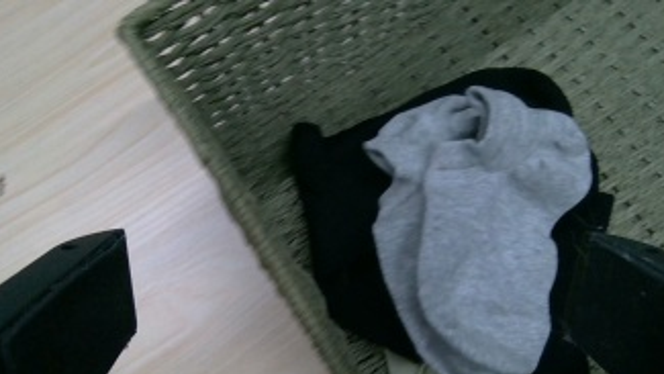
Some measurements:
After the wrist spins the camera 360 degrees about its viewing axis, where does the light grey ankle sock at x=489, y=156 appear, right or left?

Right

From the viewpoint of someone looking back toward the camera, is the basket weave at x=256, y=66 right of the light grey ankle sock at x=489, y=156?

Yes

